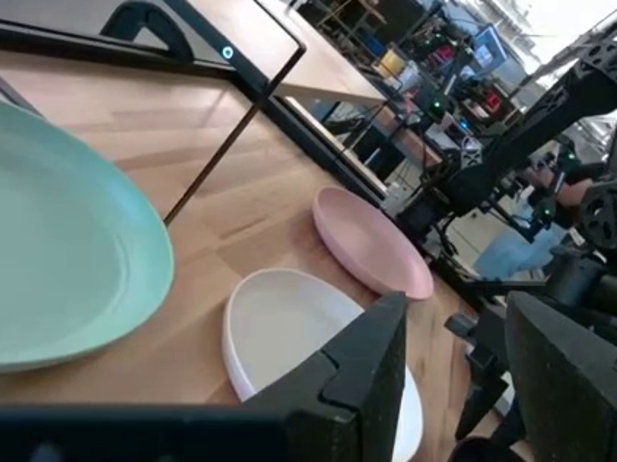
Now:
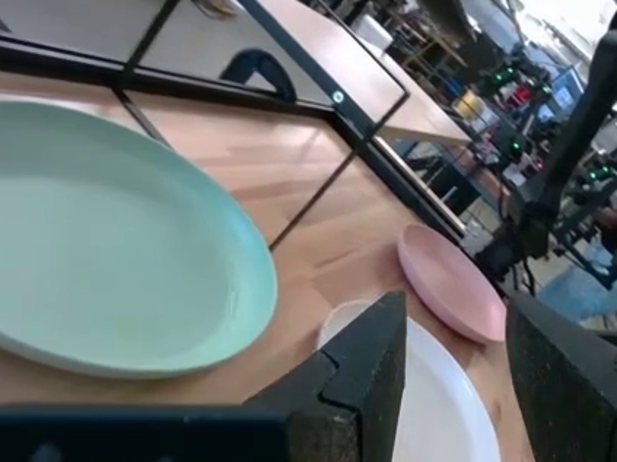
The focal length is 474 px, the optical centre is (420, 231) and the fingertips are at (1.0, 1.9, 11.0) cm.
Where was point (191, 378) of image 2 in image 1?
[77, 364]
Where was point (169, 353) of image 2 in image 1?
[48, 339]
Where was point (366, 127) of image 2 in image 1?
[263, 85]
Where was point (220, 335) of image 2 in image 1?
[109, 316]
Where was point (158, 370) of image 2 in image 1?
[38, 360]
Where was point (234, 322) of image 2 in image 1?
[124, 301]
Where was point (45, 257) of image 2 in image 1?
out of view
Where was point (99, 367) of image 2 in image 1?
out of view
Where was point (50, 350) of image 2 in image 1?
out of view
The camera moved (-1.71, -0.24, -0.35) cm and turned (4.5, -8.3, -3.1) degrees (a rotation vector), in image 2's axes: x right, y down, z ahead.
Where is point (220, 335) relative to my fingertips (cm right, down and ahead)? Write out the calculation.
Match in image 1: (109, 316)
Lens distortion: small, but the parallax is too slight for a reliable depth
Estimated depth ≈ 29.0 cm
Right of the camera = (x - centre x) · depth / focal length = (220 - 420) · 29.0 / 474 = -12.2 cm
Down from the camera = (y - centre y) · depth / focal length = (335 - 231) · 29.0 / 474 = 6.4 cm
Offset = (right, down, depth) - fingertips = (-12.2, 6.4, 29.0) - (1.0, 1.9, 11.0) = (-13.2, 4.5, 18.0) cm
Between the fingers? no
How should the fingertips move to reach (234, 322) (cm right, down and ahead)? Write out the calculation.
Match in image 1: (124, 301)
Lens distortion: small
Corrected for the turn = (124, 301) rotated by (-4.5, 8.3, 3.1) degrees = (205, 319)
Shift in x = 205 - 234 = -29 px
Pixels from centre = 205 - 420 = -215 px
Depth = (focal length · move right - pixels from centre · move ahead) / shift = (474 · (-1.71) - (-215) · (-0.35)) / (-29) = (-810.54 - 75.25) / (-29) = -885.79 / (-29) = 30.5 cm
Right of the camera = (x - centre x) · depth / focal length = (234 - 420) · 30.5 / 474 = -12.0 cm
Down from the camera = (y - centre y) · depth / focal length = (322 - 231) · 30.5 / 474 = 5.9 cm
Offset = (right, down, depth) - fingertips = (-12.0, 5.9, 30.5) - (1.0, 1.9, 11.0) = (-13.0, 4.0, 19.5) cm
Between the fingers? no
